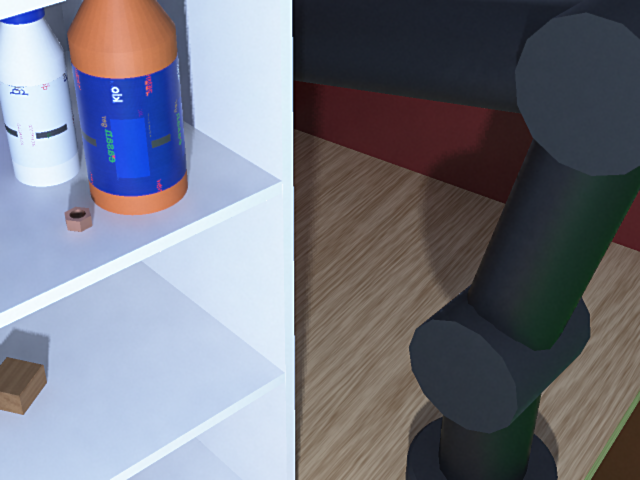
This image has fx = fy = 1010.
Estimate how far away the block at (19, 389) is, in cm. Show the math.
True span ≈ 4.1 cm
Edges: (15, 412), (26, 361)
Span in pixels = √((26 - 15)² + (412 - 361)²) = 52 px
Depth = focal length × true span / span in pixels = 1010 × 4.1 / 52 = 79.6 cm
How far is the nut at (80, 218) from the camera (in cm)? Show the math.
True span ≈ 1.6 cm
Edges: (66, 222), (90, 217)
Span in pixels = √((90 - 66)² + (222 - 217)²) = 25 px
Depth = focal length × true span / span in pixels = 1010 × 1.6 / 25 = 64.6 cm
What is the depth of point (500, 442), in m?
0.877
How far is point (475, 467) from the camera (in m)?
0.900
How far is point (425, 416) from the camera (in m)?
1.048
